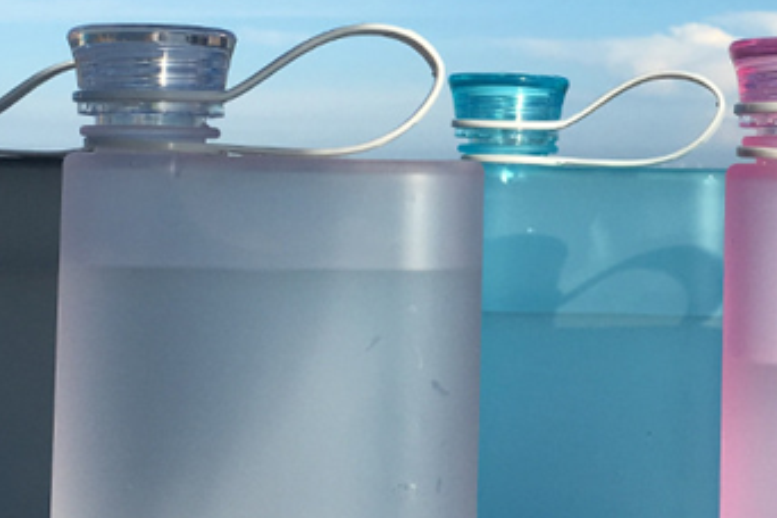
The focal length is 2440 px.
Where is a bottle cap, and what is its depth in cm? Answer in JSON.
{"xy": [151, 73], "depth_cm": 66.4}
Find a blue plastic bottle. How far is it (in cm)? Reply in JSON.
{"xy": [591, 355], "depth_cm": 79.7}
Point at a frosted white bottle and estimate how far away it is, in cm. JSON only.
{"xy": [257, 421], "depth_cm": 64.0}
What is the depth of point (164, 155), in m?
0.641
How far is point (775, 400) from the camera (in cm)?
63.5
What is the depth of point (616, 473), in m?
0.797
